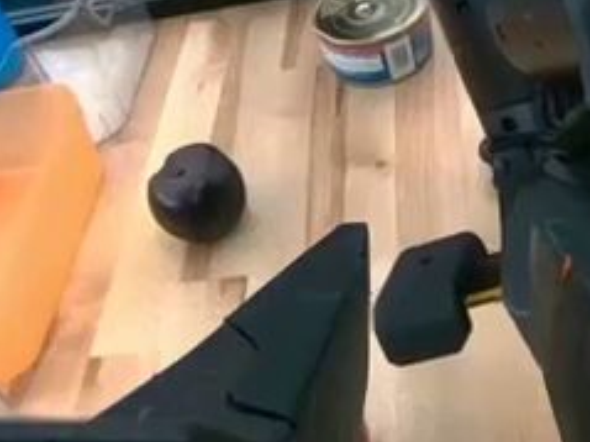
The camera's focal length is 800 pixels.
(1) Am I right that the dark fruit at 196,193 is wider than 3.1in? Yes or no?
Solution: No.
